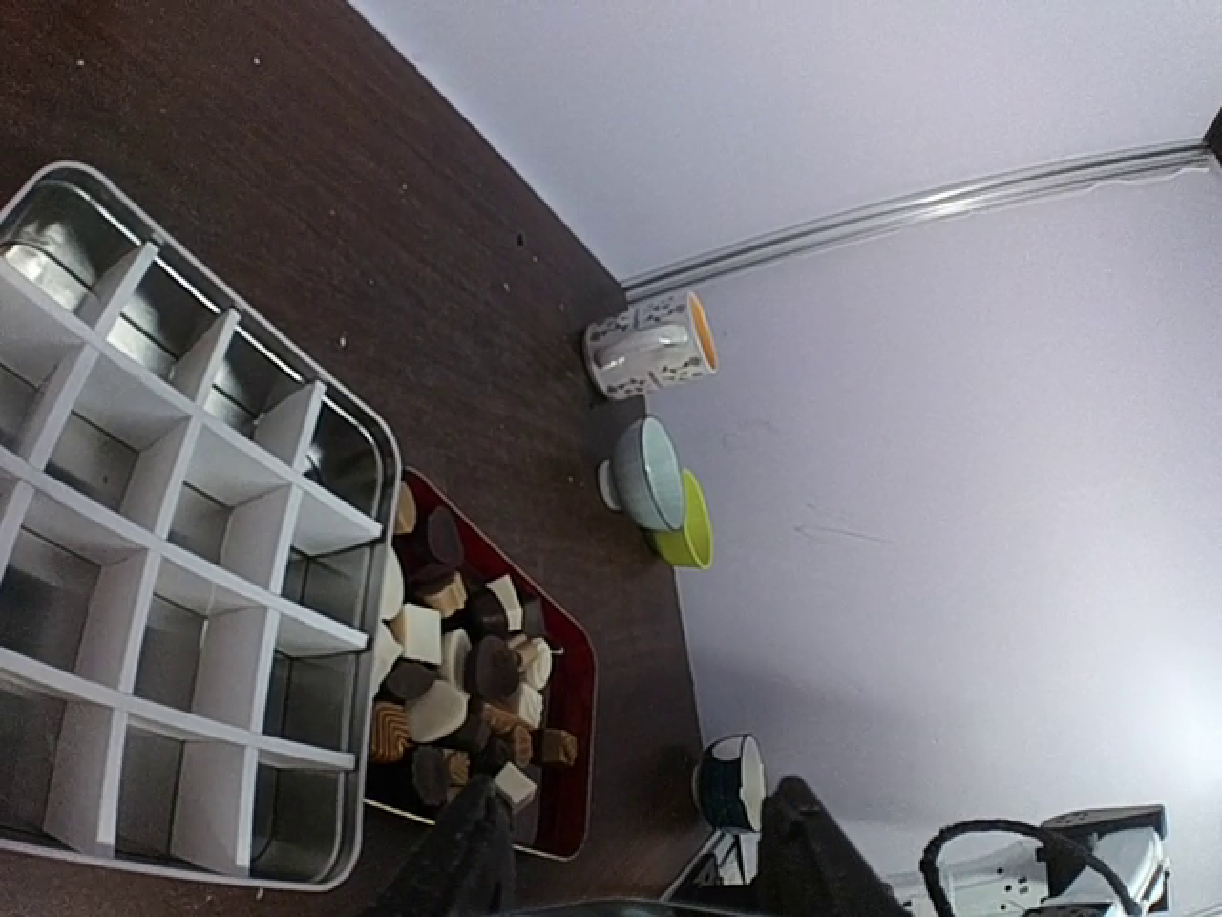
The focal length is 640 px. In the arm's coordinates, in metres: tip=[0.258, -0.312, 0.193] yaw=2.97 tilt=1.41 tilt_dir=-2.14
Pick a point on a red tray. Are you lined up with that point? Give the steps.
Red tray: pixel (562, 803)
Going straight down, the gripper lands at: (116, 780)
Gap right in the picture ≈ 0.290 m
Gap up in the picture ≈ 0.073 m, ignoring height (the point only appears below the landing spot because of the viewpoint)
Picture right, in the arm's axes = (cos(yaw), sin(yaw)) = (cos(2.97), sin(2.97)) = (-0.985, 0.171)
Picture up, in the arm's axes = (-sin(yaw), cos(yaw)) = (-0.171, -0.985)
Move = gap right × picture right + gap up × picture up = 0.290 × (-0.985, 0.171) + 0.073 × (-0.171, -0.985) = (-0.298, -0.022) m
Goal = tip + move = (0.258, -0.312) + (-0.298, -0.022) = (-0.040, -0.334) m
Length of the move = √((-0.298)² + (-0.022)²) = 0.299 m
Lined up (within 0.02 m)? 0.299 ≥ 0.02, so no
